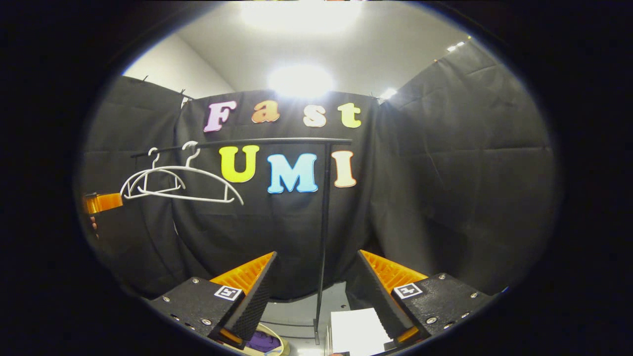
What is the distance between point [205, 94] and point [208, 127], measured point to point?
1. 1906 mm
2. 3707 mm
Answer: 1. 1906 mm
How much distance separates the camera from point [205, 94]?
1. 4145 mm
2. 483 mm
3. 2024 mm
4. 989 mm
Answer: 3. 2024 mm
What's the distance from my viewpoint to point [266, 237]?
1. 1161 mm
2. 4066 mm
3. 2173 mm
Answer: 1. 1161 mm
